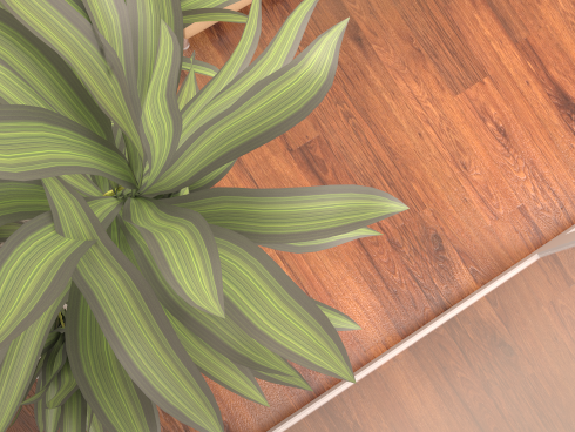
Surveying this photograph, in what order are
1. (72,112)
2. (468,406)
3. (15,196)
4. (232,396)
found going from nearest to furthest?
(72,112)
(15,196)
(468,406)
(232,396)

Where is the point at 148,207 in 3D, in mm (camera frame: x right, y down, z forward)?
(-141, -9, 1073)

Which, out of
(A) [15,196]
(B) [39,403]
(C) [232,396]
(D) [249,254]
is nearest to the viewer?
(D) [249,254]

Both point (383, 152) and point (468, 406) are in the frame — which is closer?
point (468, 406)

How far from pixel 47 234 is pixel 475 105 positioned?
84.5 inches

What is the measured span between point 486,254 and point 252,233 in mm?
1924

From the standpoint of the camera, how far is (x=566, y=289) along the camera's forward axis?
190 centimetres

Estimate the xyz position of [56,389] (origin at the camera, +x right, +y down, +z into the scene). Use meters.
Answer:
(-0.36, 0.27, 1.64)

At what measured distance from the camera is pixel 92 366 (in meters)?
1.09

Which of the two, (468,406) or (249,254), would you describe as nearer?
(249,254)

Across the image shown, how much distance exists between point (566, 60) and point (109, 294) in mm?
2304

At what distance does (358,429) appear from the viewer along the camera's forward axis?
186 centimetres

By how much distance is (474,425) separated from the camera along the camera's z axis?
1290mm

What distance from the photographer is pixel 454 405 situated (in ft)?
4.92

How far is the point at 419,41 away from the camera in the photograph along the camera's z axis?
3.02 metres

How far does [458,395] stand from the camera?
1564mm

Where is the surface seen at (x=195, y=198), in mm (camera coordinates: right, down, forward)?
(-100, -18, 1138)

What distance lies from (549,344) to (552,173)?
1.59m

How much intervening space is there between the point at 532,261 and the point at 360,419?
1.01 meters

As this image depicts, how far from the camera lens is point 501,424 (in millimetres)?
1205

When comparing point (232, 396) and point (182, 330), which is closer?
point (182, 330)

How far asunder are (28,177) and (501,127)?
2.30 m

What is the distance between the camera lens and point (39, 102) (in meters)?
1.26
